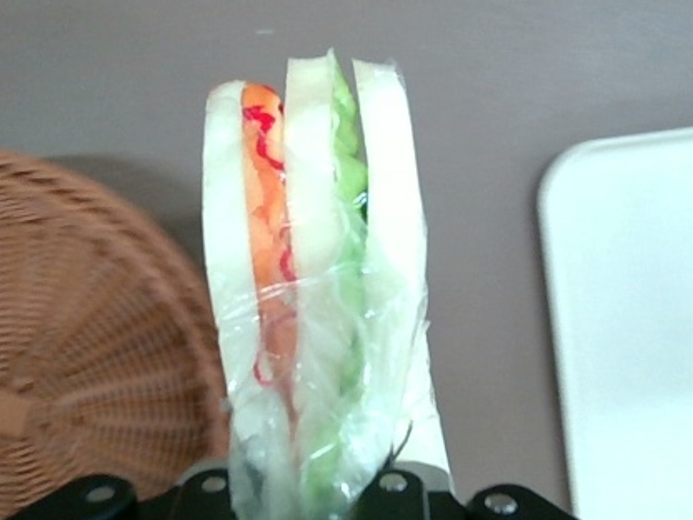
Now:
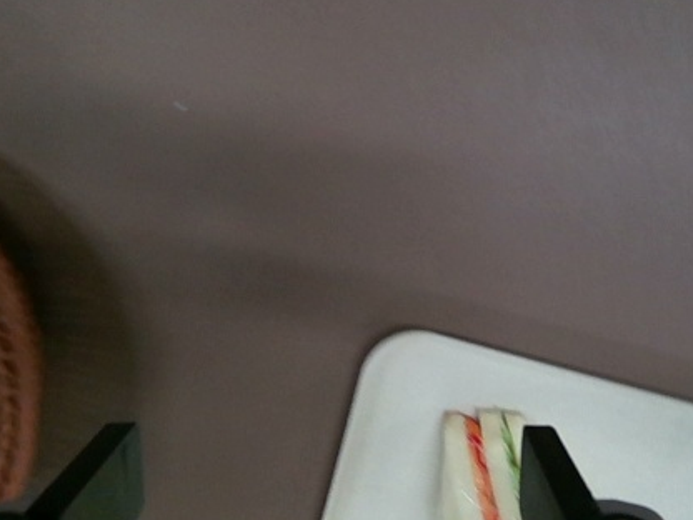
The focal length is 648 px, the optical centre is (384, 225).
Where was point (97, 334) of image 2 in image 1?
hidden
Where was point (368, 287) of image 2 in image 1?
[515, 126]
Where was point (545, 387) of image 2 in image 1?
out of view
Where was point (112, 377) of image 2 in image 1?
hidden
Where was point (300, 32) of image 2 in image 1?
out of view
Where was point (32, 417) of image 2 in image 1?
hidden
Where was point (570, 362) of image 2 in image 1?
out of view
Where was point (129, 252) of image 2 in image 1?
hidden
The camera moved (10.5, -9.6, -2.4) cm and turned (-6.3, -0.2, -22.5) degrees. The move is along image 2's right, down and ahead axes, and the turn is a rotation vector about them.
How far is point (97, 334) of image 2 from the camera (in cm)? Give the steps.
Same point in image 1: hidden, so can't triangulate
Depth ≈ 38.9 cm
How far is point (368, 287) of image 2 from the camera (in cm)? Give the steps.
Same point in image 1: (515, 126)
Lens distortion: small
Without the rotation = (515, 126) rotated by (6.3, 0.2, 22.5) degrees = (562, 113)
Parallax in x = 562 - 368 = 194 px
Pixels from centre = 562 - 384 = 178 px
Depth = (focal length * move right - pixels from centre * move ahead) / parallax = (648 * 10.5 - 178 * (-2.4)) / 194 = (6804 - (-427.2)) / 194 = 7231.2 / 194 = 37.3 cm
